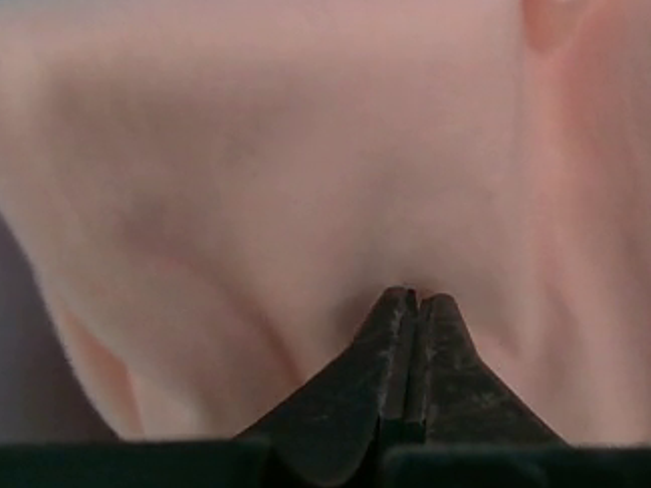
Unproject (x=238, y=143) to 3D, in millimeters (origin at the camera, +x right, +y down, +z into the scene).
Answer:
(-14, -17, 134)

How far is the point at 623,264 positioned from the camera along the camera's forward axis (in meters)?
0.14

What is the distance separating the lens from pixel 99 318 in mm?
143

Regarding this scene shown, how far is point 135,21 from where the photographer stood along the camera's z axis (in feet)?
0.42

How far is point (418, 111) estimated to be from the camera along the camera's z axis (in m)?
0.13

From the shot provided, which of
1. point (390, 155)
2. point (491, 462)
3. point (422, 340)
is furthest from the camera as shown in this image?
point (390, 155)

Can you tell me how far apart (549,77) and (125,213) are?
7.8cm

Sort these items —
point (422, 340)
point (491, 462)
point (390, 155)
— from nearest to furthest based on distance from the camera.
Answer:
point (491, 462)
point (422, 340)
point (390, 155)

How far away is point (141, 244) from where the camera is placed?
141 mm

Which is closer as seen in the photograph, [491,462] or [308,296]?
[491,462]

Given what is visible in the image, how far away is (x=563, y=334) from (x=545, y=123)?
40 mm

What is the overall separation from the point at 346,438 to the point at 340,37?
71mm

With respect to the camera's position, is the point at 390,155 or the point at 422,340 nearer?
the point at 422,340

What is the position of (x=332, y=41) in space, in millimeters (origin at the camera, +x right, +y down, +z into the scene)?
(1, -33, 128)

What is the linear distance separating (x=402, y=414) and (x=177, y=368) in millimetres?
70

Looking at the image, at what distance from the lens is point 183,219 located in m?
0.14

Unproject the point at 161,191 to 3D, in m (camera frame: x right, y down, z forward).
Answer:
(-0.027, -0.009, 0.138)

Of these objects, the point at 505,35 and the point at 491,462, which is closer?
the point at 491,462

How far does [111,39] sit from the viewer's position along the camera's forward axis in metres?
0.13

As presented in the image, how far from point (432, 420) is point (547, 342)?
7.0cm

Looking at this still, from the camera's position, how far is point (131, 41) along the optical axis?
0.13 m

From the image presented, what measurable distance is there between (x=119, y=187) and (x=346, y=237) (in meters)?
0.04

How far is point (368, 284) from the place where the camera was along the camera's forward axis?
14.6cm
